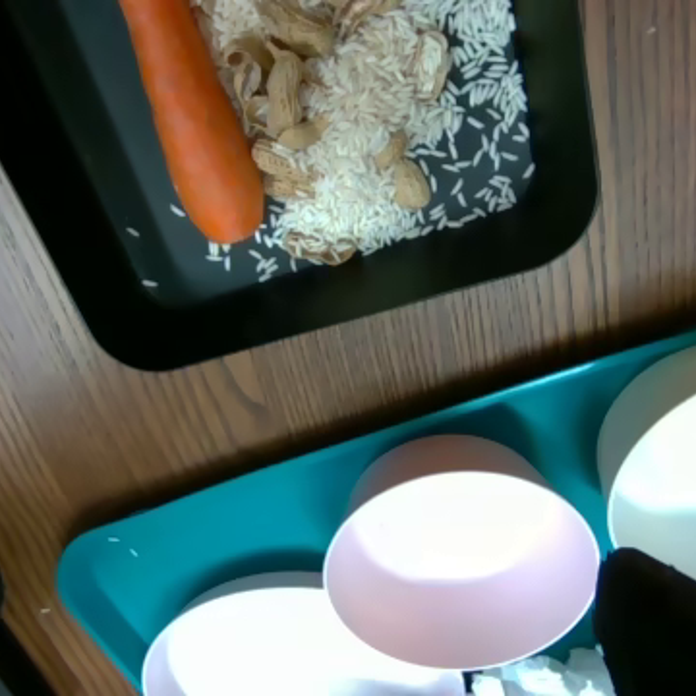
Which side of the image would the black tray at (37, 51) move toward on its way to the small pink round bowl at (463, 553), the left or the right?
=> right
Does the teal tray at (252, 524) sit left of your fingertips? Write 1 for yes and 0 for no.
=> 1
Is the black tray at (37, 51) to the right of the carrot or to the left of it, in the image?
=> left
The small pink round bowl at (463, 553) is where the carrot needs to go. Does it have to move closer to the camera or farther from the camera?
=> farther
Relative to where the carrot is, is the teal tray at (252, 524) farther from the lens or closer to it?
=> farther
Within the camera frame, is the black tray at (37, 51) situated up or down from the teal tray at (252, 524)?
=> up
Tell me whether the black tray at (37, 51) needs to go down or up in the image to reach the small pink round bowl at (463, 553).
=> down
